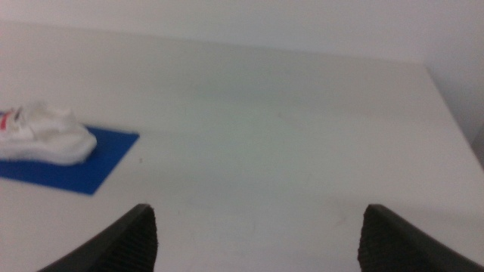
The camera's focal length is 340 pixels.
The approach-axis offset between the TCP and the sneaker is 220 millimetres.
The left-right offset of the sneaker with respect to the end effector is 204 millimetres to the left.
